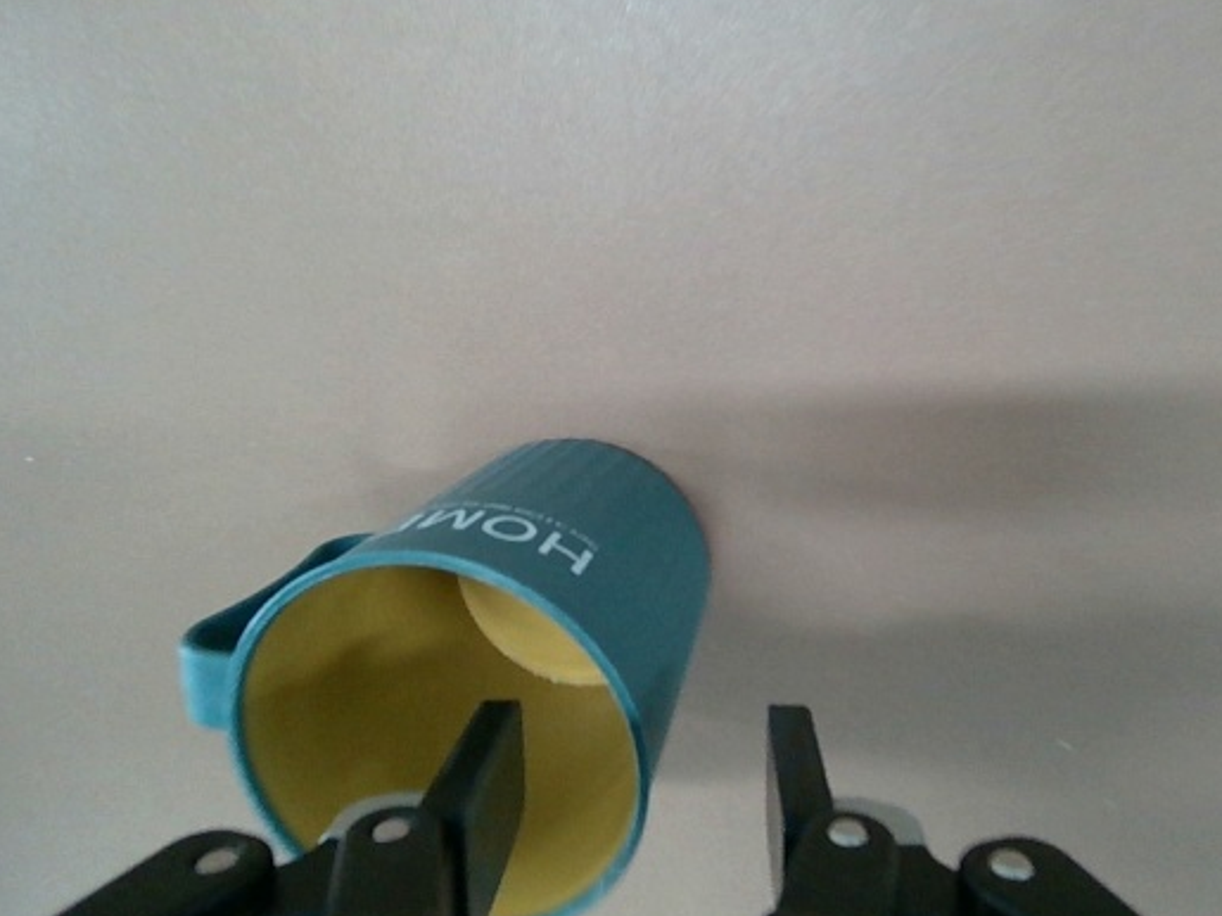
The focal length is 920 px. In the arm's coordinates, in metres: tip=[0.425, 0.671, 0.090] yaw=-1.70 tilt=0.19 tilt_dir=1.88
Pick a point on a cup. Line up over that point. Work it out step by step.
Cup: at (542, 584)
Where the gripper would land: (655, 738)
Offset right in the picture ≈ -0.020 m
Offset up in the picture ≈ 0.030 m
Picture right, in the arm's axes = (cos(yaw), sin(yaw)) = (cos(-1.70), sin(-1.70)) = (-0.129, -0.992)
Picture up, in the arm's axes = (-sin(yaw), cos(yaw)) = (0.992, -0.129)
Move = offset right × picture right + offset up × picture up = -0.020 × (-0.129, -0.992) + 0.030 × (0.992, -0.129) = (0.032, 0.016) m
New position = tip + move = (0.425, 0.671) + (0.032, 0.016) = (0.457, 0.687) m
Distance to move = √(0.032² + 0.016²) = 0.036 m
Lined up already (within 0.02 m)? 0.036 ≥ 0.02, so no
